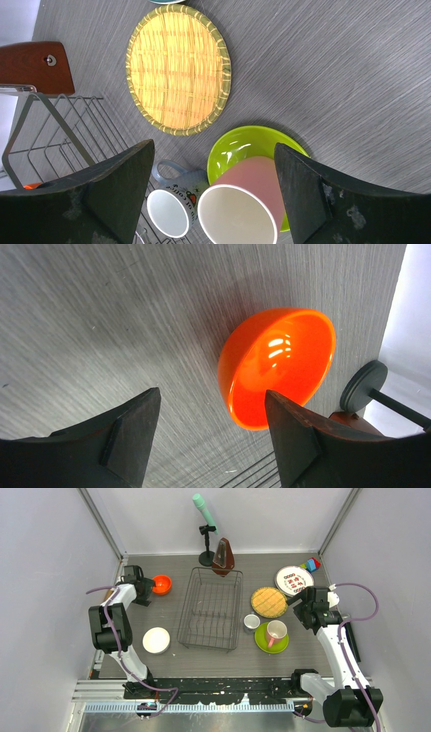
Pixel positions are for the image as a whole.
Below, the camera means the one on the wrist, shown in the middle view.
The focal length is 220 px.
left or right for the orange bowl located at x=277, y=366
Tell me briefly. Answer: Right, judging by the image.
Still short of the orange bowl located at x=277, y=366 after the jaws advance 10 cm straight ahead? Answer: No.
